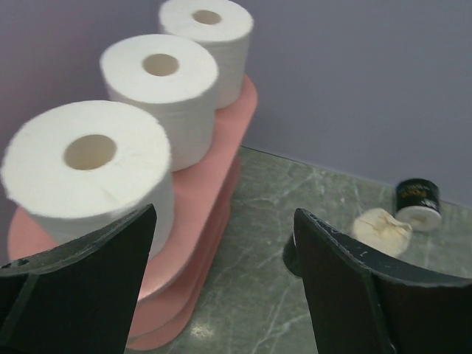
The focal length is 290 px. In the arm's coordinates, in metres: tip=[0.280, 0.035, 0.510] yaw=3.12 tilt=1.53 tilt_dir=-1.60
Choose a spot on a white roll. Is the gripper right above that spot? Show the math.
White roll: pixel (174, 92)
Where the gripper would land: (191, 345)
Gap right in the picture ~ -0.046 m
Gap up in the picture ~ 0.140 m
Picture right, in the arm's axes = (cos(yaw), sin(yaw)) = (cos(3.12), sin(3.12)) = (-1.000, 0.022)
Picture up, in the arm's axes = (-sin(yaw), cos(yaw)) = (-0.022, -1.000)
Move = gap right * picture right + gap up * picture up = -0.046 * (-1.000, 0.022) + 0.140 * (-0.022, -1.000) = (0.043, -0.141) m
New position = tip + move = (0.280, 0.035) + (0.043, -0.141) = (0.323, -0.106) m
Distance to move = sqrt(0.043**2 + (-0.141)**2) = 0.147 m
Lined up (within 0.02 m)? 0.147 >= 0.02, so no
